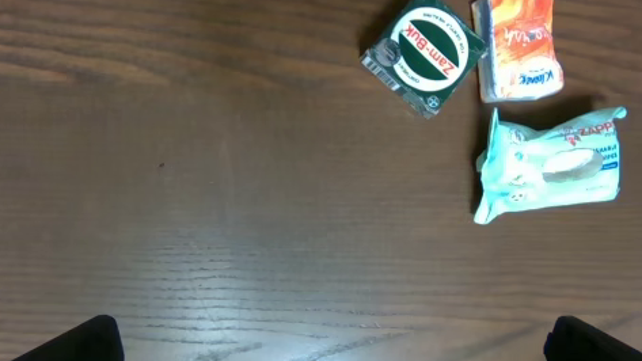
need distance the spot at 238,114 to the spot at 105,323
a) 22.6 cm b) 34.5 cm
a)
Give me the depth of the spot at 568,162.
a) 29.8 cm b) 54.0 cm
a)
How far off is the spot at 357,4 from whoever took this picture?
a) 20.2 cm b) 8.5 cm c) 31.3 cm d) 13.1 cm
c)
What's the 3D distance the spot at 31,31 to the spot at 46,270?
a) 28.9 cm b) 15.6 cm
b)
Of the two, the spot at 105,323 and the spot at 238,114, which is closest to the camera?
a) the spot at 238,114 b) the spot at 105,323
b)
